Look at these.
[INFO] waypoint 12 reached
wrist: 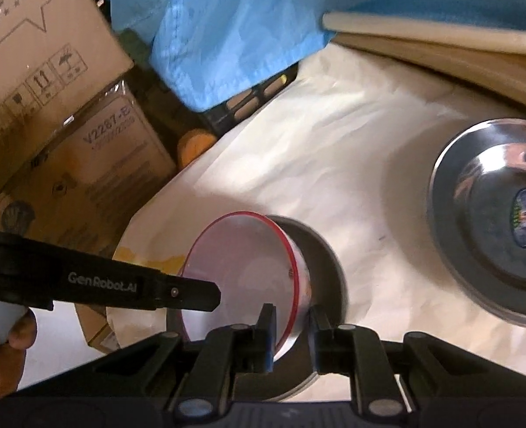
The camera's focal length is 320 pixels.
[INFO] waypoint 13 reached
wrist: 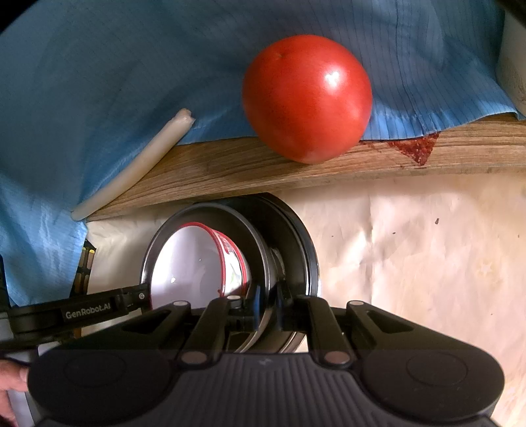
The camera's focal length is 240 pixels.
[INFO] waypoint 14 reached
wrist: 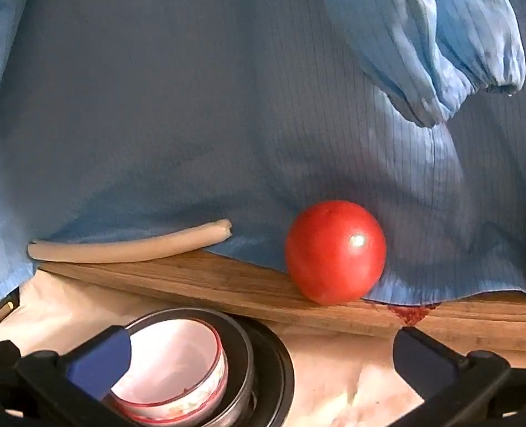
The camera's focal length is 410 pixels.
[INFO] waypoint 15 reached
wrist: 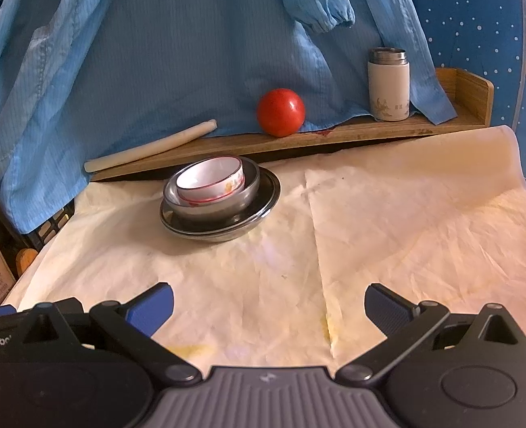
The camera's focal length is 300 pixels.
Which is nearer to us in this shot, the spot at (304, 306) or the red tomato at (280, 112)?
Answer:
The spot at (304, 306).
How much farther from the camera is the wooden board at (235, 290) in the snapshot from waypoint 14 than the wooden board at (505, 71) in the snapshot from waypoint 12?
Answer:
14.2 centimetres.
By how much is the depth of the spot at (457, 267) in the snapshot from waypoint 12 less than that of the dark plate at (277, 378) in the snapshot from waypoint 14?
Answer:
11.0 centimetres.
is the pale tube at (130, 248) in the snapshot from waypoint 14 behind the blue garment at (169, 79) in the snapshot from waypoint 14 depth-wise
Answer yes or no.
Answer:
Yes.
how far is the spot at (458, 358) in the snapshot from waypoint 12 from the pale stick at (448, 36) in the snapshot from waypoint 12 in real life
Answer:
About 24.0 centimetres.
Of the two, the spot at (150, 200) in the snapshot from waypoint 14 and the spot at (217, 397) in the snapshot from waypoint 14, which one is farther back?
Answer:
The spot at (150, 200) in the snapshot from waypoint 14.
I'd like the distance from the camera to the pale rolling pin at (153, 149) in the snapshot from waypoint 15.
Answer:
About 43.5 centimetres.
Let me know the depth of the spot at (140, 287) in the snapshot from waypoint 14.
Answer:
About 33.9 centimetres.
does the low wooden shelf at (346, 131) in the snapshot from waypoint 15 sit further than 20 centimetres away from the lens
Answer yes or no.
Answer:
Yes.
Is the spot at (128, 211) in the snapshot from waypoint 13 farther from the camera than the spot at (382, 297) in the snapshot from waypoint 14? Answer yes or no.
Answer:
No.
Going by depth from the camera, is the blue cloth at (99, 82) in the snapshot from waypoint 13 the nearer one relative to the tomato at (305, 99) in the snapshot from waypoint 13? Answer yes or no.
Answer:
No.
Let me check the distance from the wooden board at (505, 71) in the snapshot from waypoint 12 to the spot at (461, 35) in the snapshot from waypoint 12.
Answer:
About 4.5 centimetres.
